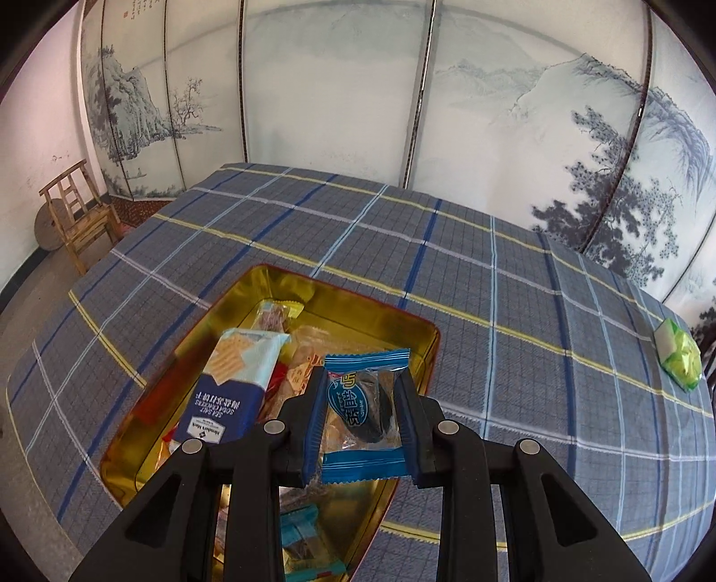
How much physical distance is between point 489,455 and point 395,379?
0.05 meters

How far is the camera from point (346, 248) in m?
0.35

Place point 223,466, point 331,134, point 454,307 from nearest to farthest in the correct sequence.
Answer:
point 223,466 < point 454,307 < point 331,134

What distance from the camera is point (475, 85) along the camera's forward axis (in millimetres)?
402

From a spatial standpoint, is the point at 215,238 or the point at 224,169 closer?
the point at 215,238

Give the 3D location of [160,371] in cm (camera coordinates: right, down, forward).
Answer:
(-14.9, 5.2, 16.3)

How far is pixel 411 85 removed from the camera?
45.4 cm

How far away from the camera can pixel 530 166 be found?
47.4cm

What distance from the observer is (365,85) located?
48.4 centimetres

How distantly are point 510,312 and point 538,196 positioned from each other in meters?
0.41

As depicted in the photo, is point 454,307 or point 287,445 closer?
point 287,445

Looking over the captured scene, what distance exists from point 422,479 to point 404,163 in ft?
2.18

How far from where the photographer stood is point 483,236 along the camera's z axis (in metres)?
0.41

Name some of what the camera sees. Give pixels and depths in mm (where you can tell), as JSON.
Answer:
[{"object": "soda cracker pack", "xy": [235, 385], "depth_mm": 176}, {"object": "blue-wrapped dark snack", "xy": [364, 414], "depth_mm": 105}, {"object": "gold-lined tin", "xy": [405, 320], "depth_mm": 221}, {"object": "green packet", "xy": [679, 358]}]

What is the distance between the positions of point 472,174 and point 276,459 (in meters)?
0.66

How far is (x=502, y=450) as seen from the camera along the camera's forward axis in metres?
0.07

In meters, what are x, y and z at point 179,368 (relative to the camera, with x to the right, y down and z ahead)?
(-0.143, 0.052, 0.181)

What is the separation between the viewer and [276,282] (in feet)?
0.83
